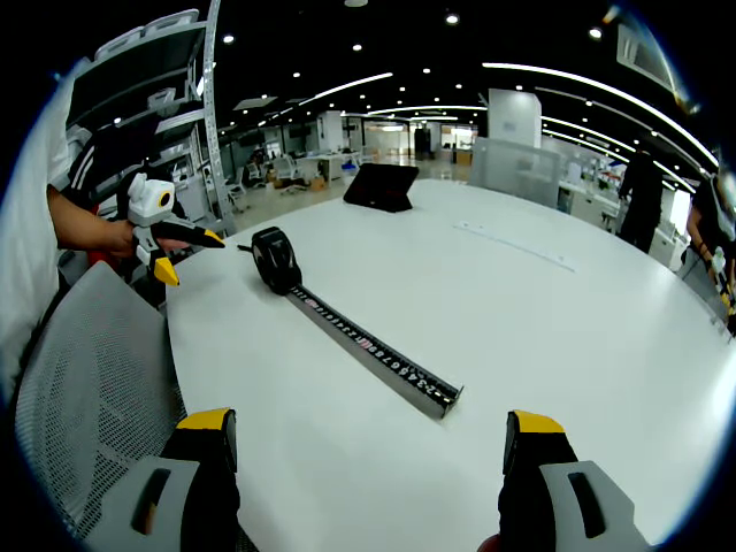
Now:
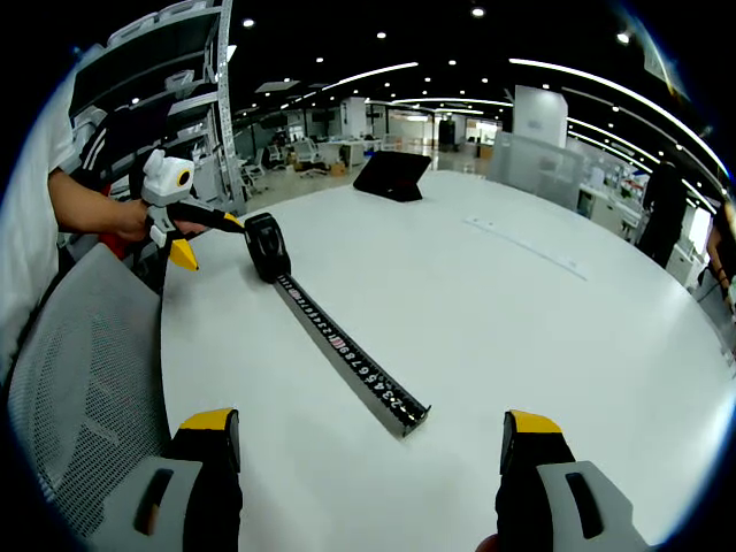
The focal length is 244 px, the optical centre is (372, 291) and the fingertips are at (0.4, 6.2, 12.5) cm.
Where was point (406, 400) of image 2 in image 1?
[439, 386]
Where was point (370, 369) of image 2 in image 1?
[401, 363]
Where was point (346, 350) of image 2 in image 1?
[374, 349]
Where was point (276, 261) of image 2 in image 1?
[288, 273]
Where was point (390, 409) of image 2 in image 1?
[427, 395]
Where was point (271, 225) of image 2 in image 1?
[282, 239]
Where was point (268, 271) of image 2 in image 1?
[280, 284]
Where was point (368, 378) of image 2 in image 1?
[401, 371]
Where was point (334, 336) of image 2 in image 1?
[360, 338]
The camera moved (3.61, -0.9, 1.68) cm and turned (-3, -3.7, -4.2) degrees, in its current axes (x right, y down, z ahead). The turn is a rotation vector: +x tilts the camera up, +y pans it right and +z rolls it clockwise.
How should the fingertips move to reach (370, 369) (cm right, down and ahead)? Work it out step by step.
Same point in image 1: (401, 363)
Lens distortion: small
Without the rotation = (401, 363) rotated by (3, 3.7, 4.2) degrees = (412, 352)
Shift in x = 412 − 370 = 42 px
Pixels from centre = 412 − 372 = 40 px
Depth = (focal length × move right − pixels from centre × move ahead) / shift = (244 × 3.61 − 40 × 1.68) / 42 = (880.84 − 67.2) / 42 = 813.64 / 42 = 19.4 cm
Right of the camera ≈ -0.1 cm
Down from the camera ≈ 6.5 cm
From the fingertips = (right, down, depth) − fingertips = (-0.1, 6.5, 19.4) − (0.4, 6.2, 12.5) = (-0.5, 0.3, 6.9) cm
Would the fingertips close on that exact spot? no
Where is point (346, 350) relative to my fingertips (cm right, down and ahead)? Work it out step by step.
Same point in image 1: (374, 349)
Lens distortion: small
Without the rotation = (374, 349) rotated by (3, 3.7, 4.2) degrees = (386, 336)
Shift in x = 386 − 346 = 40 px
Pixels from centre = 386 − 372 = 14 px
Depth = (focal length × move right − pixels from centre × move ahead) / shift = (244 × 3.61 − 14 × 1.68) / 40 = (880.84 − 23.52) / 40 = 857.32 / 40 = 21.4 cm
Right of the camera = (x − centre x) × depth / focal length = (346 − 372) × 21.4 / 244 = -2.3 cm
Down from the camera = (y − centre y) × depth / focal length = (350 − 291) × 21.4 / 244 = 5.2 cm
From the fingertips = (right, down, depth) − fingertips = (-2.3, 5.2, 21.4) − (0.4, 6.2, 12.5) = (-2.7, -1.0, 8.9) cm
Would the fingertips close on that exact spot? no
